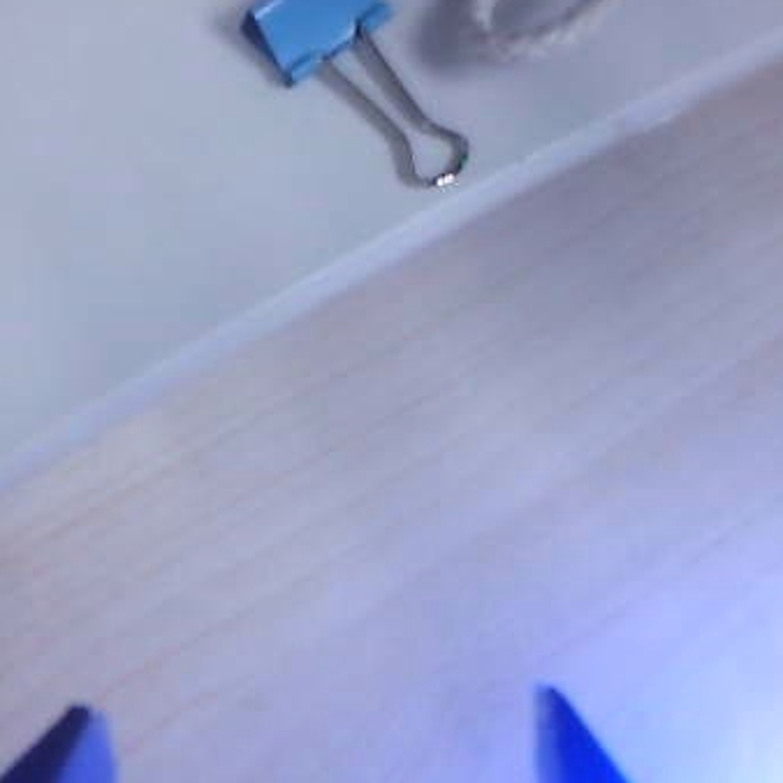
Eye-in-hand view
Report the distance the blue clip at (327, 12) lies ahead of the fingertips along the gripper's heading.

13.9 centimetres.

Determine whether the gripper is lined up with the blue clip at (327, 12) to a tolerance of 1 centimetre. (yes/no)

No.

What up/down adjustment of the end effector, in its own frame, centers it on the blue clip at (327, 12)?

3.1 centimetres up.

